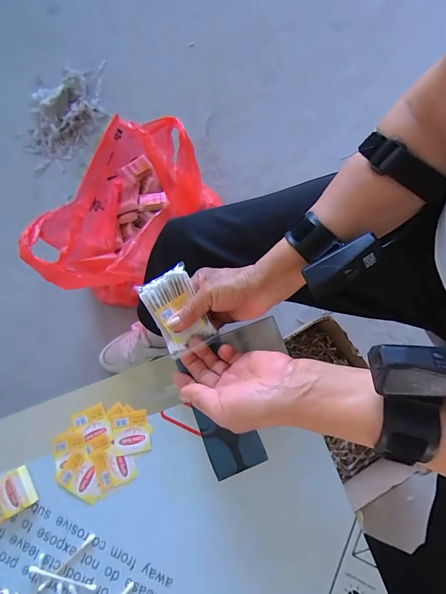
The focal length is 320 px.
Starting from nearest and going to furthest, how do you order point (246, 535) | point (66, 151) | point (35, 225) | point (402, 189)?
point (402, 189), point (246, 535), point (35, 225), point (66, 151)

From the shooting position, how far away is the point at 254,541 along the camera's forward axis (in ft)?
1.09

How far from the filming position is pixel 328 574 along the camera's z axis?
12.74 inches

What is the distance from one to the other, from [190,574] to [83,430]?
187mm

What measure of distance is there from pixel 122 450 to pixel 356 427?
0.25 metres

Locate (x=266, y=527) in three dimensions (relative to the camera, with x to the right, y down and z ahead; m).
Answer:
(0.046, 0.243, 0.334)

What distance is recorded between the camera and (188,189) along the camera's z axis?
0.72 m

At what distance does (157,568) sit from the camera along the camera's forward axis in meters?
0.33

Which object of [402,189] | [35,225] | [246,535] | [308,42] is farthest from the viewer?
[308,42]

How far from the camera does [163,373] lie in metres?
0.37

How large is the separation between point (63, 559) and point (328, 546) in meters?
0.28

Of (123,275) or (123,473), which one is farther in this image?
(123,275)

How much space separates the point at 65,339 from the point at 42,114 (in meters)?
0.67

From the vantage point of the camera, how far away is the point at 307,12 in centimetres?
75.8

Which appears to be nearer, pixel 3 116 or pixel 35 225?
pixel 35 225

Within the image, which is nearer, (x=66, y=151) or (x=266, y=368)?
(x=266, y=368)

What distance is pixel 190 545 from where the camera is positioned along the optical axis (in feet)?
1.10

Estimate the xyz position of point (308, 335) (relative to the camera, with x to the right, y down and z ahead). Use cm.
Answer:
(20.7, 9.3, 76.7)

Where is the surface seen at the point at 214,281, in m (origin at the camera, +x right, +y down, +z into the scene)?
(-0.009, -0.017, 0.337)

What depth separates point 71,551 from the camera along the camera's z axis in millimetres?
335

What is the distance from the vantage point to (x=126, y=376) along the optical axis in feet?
1.23

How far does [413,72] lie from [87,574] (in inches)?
56.74

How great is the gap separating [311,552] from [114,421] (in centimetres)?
25.0
